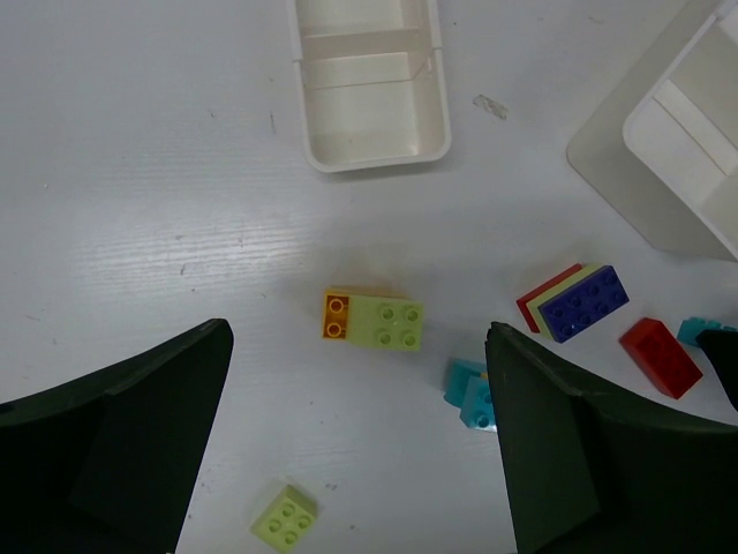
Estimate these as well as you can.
What's the range from the camera to the lime green lego at pixel (291, 516) in cm? Roughly is fine.
Answer: 35 centimetres
Need the left-right offset of the lime green lego at pixel (291, 516) wrt the fingertips. Use cm. Roughly is fine.
Answer: Left 5 centimetres
Does the TCP fall short of the narrow white container at pixel (367, 58) after 10 centimetres along its heading?
Answer: Yes
